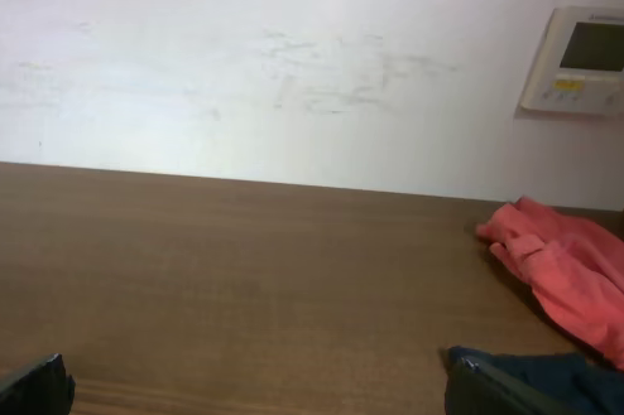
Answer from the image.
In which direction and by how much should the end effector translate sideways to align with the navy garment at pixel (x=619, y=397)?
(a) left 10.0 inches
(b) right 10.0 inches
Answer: b
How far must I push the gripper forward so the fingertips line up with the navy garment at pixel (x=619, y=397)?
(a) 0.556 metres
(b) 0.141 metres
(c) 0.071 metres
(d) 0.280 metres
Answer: b
